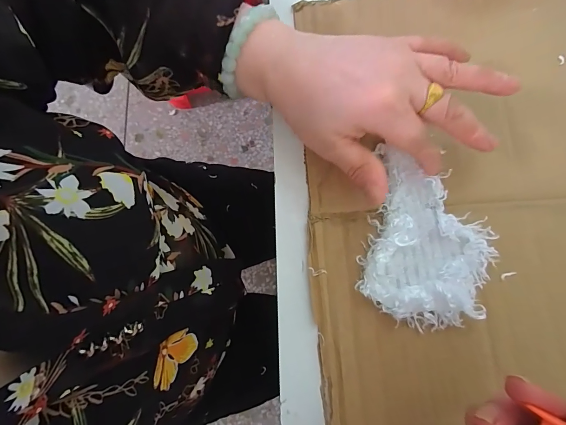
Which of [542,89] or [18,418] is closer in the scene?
[18,418]

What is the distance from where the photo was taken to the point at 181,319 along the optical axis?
27.5cm

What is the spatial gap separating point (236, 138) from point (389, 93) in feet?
3.21

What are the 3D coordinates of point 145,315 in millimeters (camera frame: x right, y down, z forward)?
(-96, 72, 230)

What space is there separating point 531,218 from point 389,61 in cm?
16.2

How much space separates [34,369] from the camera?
162 mm

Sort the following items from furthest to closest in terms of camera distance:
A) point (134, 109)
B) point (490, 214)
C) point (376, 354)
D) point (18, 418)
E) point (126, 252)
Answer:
point (134, 109)
point (490, 214)
point (376, 354)
point (126, 252)
point (18, 418)

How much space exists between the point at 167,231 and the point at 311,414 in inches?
7.13

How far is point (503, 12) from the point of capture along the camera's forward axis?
0.921ft

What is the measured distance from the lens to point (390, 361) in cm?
22.4

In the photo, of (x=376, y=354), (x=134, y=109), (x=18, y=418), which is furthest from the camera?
(x=134, y=109)

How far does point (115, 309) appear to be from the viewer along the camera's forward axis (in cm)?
19.9

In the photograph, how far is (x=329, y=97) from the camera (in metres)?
0.21

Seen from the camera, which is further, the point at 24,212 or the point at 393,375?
the point at 393,375

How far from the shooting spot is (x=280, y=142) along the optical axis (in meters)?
0.27

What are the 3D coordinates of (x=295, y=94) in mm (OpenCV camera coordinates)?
(8, -77, 214)

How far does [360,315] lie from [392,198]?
8.7 cm

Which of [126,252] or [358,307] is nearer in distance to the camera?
[126,252]

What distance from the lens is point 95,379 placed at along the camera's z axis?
0.20 meters

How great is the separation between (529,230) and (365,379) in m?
0.16

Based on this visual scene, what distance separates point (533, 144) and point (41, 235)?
13.13 inches

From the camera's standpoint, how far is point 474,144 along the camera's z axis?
0.732ft

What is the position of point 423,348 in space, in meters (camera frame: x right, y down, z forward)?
(0.095, 0.093, 0.225)
